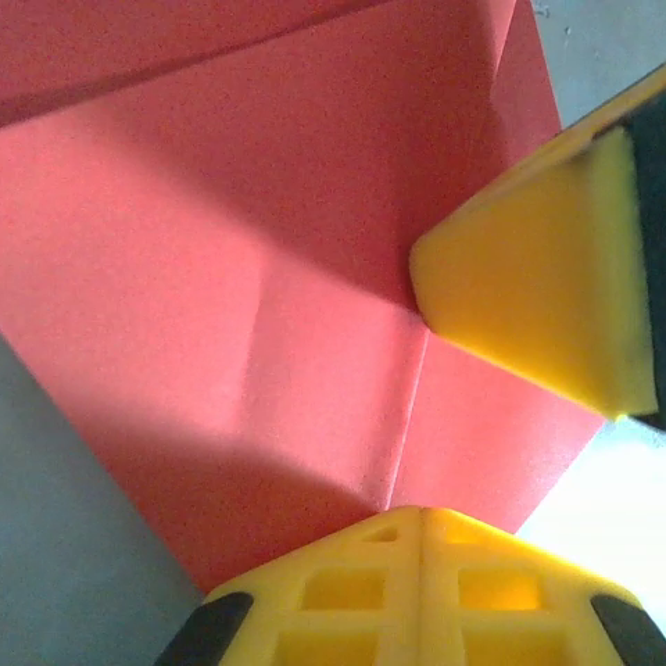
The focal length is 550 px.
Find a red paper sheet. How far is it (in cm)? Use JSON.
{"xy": [200, 229], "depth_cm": 6.5}
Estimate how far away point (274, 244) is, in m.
0.072
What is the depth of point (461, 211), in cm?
7.9
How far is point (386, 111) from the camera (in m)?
0.082
